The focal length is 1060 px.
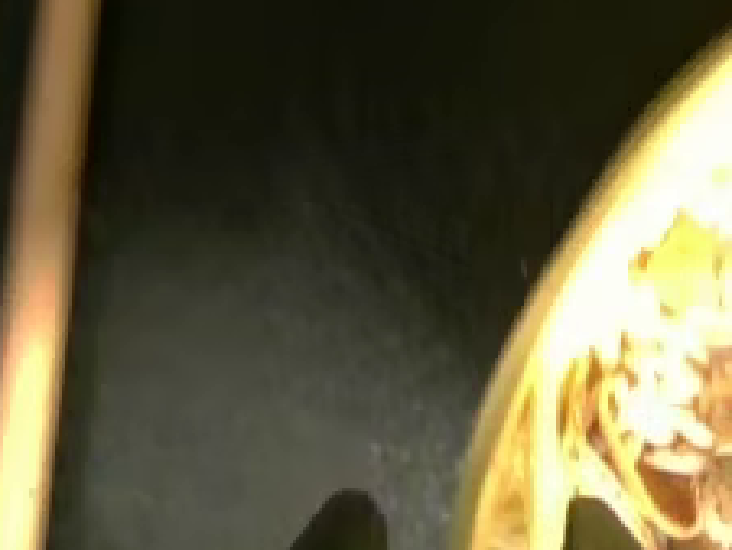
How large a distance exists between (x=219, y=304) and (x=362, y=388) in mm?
20

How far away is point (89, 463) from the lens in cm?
13.5

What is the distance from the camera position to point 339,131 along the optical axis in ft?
0.383

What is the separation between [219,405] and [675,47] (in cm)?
6.7

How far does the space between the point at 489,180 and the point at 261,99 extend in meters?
0.027

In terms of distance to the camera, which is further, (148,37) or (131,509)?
(131,509)

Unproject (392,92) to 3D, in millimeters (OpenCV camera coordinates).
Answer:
(3, -20, 115)

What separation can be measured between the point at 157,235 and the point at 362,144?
2.6 cm

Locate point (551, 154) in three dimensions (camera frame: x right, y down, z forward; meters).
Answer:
(0.021, -0.013, 0.116)

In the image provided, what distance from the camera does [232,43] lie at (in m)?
0.114

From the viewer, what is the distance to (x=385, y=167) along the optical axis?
118 millimetres

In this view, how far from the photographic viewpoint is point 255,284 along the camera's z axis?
0.408 feet

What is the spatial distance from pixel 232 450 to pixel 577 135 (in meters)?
0.056

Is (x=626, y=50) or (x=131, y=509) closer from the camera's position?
(x=626, y=50)

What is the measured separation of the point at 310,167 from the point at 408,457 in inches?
1.48

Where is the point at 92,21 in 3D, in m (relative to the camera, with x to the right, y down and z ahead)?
(-0.029, -0.027, 0.114)

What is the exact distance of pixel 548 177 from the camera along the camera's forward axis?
11.7 centimetres

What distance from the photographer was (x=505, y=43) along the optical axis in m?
0.112

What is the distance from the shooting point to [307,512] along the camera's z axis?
135mm

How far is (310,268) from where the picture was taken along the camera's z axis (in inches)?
4.85
